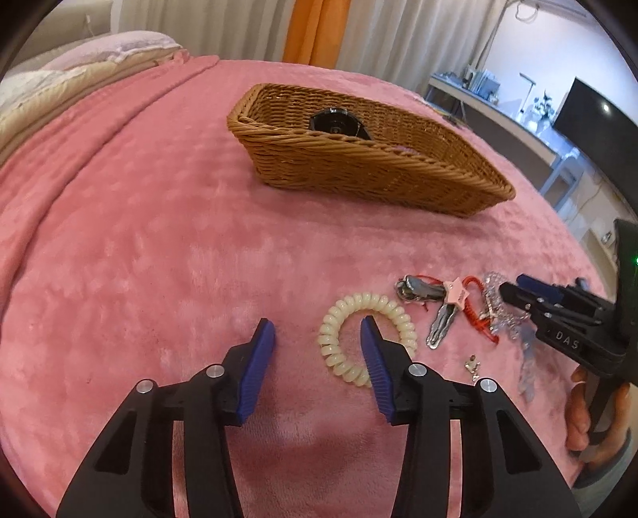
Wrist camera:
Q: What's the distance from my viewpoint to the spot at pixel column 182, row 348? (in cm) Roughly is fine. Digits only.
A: 10
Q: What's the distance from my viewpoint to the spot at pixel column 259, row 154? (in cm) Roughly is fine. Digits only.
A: 16
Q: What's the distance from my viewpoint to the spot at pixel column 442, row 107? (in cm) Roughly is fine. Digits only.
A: 178
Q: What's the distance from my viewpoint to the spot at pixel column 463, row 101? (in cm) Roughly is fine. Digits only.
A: 129
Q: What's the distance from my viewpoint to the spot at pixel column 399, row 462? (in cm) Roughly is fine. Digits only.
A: 9
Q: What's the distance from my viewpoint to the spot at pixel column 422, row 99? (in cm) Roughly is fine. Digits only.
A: 96
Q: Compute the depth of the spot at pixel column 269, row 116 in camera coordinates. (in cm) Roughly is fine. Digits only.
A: 26
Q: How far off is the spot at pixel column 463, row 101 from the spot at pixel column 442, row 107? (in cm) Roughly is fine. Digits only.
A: 58
